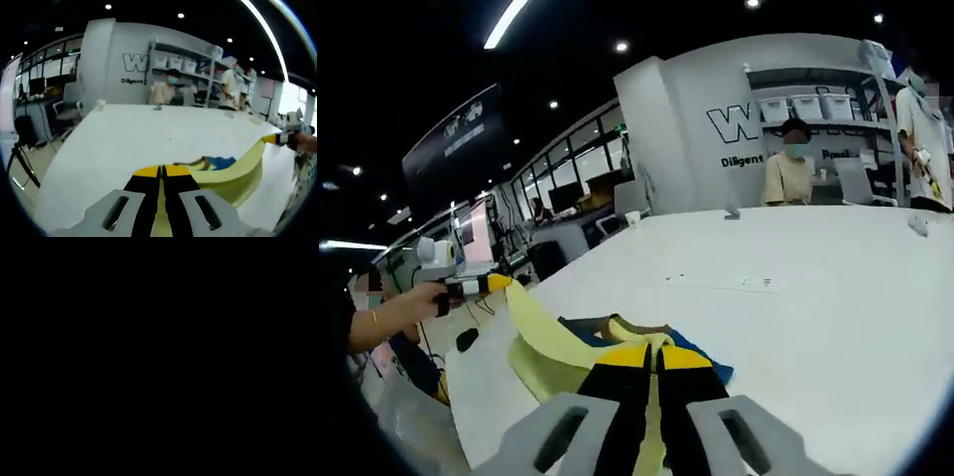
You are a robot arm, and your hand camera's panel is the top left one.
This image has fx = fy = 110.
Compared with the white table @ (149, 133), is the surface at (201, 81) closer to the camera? no
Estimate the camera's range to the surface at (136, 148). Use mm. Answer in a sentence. Seen from the camera, the surface at (136, 148) lies at a depth of 379mm.
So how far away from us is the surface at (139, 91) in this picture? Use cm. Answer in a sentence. From where the picture was taken, the surface at (139, 91) is about 257.3cm away.
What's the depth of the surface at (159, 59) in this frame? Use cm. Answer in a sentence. The surface at (159, 59) sits 191.5cm from the camera.
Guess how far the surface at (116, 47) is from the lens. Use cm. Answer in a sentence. The estimated depth of the surface at (116, 47) from the camera is 197.9cm.
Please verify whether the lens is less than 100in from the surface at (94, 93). yes
